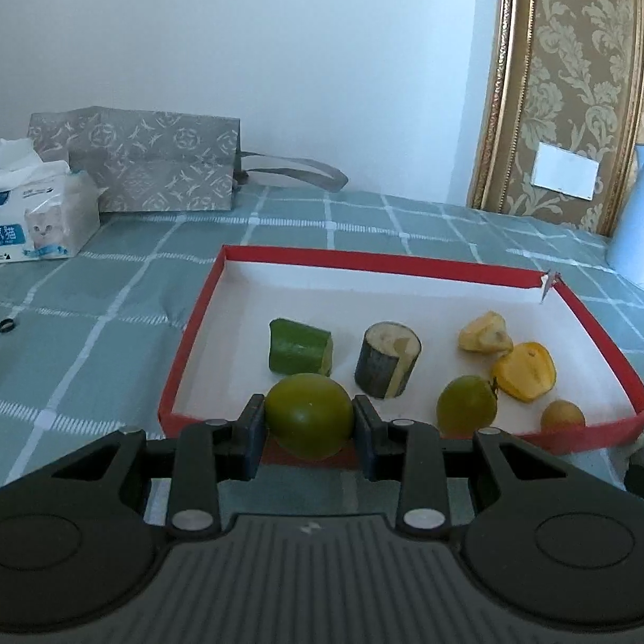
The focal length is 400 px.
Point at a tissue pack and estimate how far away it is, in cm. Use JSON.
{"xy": [47, 218], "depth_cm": 32.4}
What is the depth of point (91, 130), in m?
0.405
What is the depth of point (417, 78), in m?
0.659
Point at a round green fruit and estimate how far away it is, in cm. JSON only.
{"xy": [308, 409], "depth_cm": 12.9}
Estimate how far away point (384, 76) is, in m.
0.657
